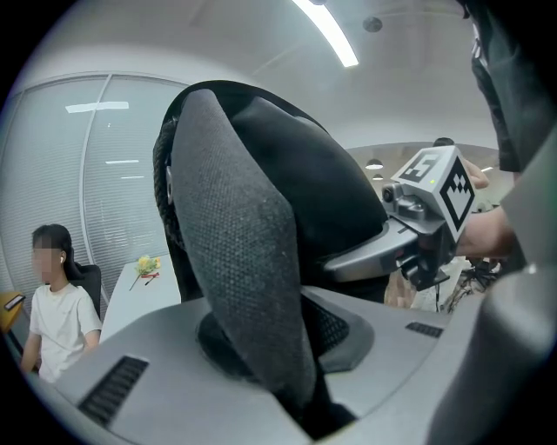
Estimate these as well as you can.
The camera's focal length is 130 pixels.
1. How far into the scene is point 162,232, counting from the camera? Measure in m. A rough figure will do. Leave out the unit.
0.87
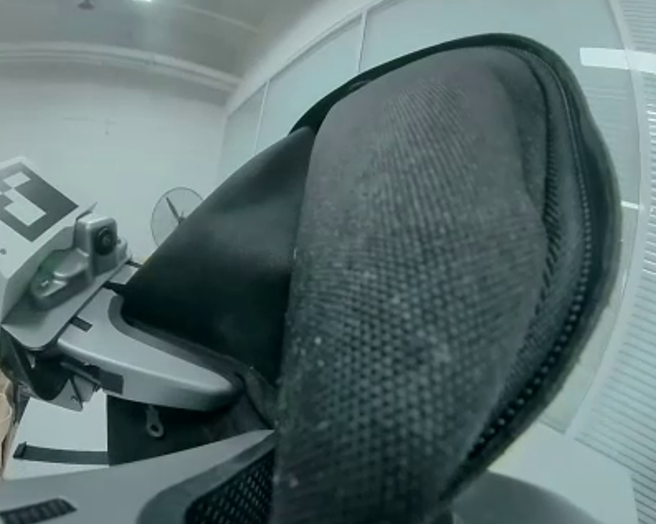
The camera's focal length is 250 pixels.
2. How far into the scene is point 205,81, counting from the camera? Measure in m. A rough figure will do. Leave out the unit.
2.44
